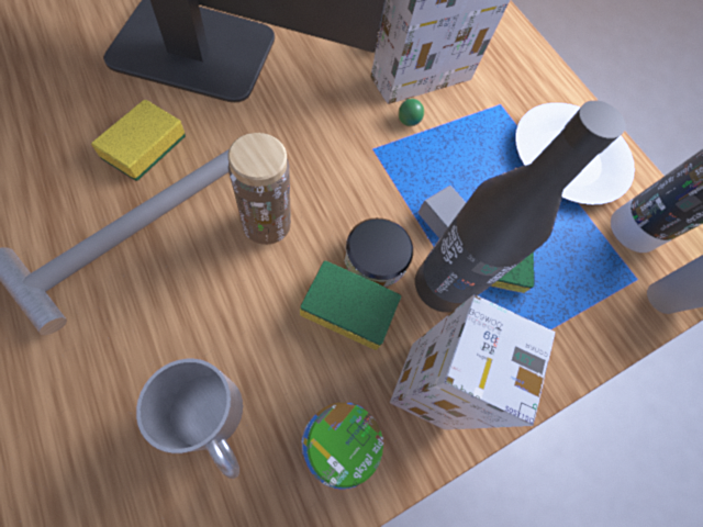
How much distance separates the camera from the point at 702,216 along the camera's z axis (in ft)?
1.620

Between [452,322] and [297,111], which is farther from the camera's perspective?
[297,111]

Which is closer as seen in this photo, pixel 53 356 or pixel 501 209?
pixel 501 209

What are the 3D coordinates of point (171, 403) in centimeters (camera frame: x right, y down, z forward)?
(-19.0, 14.8, 43.0)

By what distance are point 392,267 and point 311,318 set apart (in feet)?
0.377

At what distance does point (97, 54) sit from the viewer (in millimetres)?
606

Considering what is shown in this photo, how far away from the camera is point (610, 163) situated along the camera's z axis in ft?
2.086

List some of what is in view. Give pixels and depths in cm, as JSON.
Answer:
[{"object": "jar", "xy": [343, 445], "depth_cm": 32.1}, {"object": "sponge", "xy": [140, 139], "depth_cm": 52.0}, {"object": "bottle", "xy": [513, 212], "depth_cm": 32.2}]

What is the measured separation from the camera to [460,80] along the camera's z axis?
67.0 cm

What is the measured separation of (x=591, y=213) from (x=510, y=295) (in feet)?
0.662

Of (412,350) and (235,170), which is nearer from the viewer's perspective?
(235,170)

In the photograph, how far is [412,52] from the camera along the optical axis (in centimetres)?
55.9

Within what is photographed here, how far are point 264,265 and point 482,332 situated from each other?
0.961ft

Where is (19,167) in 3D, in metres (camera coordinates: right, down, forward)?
(-0.424, -0.123, 0.519)

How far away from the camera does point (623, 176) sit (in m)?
0.619

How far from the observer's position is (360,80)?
0.651 metres

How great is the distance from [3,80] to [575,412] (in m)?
1.447

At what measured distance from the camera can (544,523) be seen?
41.12 inches
